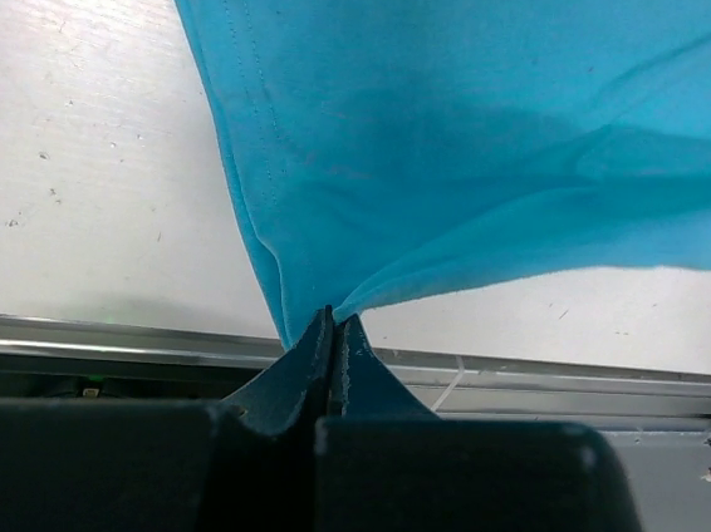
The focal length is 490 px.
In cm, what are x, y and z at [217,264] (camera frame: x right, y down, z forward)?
(-6.4, -0.1, 23.0)

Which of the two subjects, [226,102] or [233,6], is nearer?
[233,6]

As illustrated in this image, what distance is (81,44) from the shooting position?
161 millimetres

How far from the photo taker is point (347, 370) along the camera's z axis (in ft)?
0.314

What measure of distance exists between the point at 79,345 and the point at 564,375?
0.306 meters

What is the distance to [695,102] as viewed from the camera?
213mm

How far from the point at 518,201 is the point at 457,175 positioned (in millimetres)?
34

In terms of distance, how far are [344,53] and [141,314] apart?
0.159 m

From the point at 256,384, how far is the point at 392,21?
13.7 cm

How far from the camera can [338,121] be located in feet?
0.627

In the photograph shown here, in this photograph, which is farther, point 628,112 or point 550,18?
point 628,112

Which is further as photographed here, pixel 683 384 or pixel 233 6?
pixel 683 384

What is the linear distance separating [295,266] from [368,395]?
144mm

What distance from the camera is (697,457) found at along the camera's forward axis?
1.581 ft

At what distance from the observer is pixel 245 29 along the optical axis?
0.164m

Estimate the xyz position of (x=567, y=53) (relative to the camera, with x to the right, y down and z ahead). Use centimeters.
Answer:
(8.2, -8.2, 18.7)

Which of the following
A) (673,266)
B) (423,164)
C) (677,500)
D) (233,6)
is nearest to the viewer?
(233,6)

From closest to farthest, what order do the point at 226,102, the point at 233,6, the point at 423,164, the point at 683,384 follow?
the point at 233,6
the point at 226,102
the point at 423,164
the point at 683,384

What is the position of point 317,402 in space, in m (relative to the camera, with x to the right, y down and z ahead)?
(-0.006, 0.022, 0.081)

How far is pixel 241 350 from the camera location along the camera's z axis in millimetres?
271

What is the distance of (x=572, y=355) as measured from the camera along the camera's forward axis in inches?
13.08

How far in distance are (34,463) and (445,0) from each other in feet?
0.588

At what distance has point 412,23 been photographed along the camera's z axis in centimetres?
17.1
